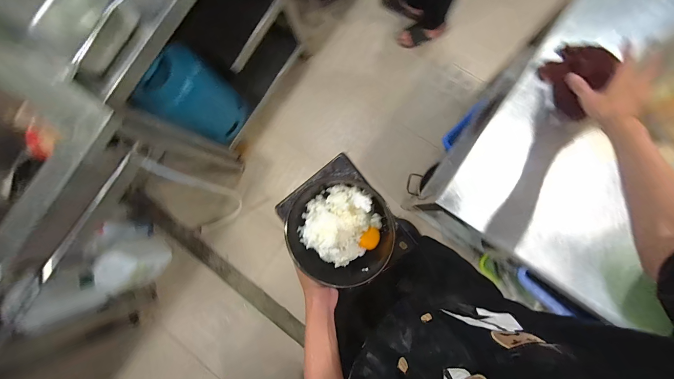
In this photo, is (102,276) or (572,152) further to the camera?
(102,276)

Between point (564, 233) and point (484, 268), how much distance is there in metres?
0.515

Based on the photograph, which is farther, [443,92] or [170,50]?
[443,92]

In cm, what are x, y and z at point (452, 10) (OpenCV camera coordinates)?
(52.5, -81.3, 129.7)

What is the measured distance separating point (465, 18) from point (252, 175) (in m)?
1.254

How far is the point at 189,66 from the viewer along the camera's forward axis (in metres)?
1.033

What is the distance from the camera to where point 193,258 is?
5.048 ft

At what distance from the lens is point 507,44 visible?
1.345 metres

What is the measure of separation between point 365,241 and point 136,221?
1.443 m

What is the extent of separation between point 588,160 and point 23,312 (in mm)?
1749

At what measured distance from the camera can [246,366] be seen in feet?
5.039

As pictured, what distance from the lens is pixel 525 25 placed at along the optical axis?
127.9 centimetres

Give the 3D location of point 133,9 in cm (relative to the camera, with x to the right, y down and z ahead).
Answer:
(-53.2, -47.1, 74.7)

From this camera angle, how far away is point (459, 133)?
1.002 metres

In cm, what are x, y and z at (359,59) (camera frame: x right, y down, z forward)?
(12.4, -70.5, 155.0)

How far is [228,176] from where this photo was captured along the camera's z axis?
4.786 feet

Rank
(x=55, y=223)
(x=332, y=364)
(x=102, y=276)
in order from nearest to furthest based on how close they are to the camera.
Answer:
(x=332, y=364)
(x=55, y=223)
(x=102, y=276)

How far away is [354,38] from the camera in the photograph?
1.525 meters

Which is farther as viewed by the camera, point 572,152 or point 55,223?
point 55,223

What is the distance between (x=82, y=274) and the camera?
3.921 feet

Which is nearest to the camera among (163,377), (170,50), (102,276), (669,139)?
(669,139)

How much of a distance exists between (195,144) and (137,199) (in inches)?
20.24

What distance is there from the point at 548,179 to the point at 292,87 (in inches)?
48.88
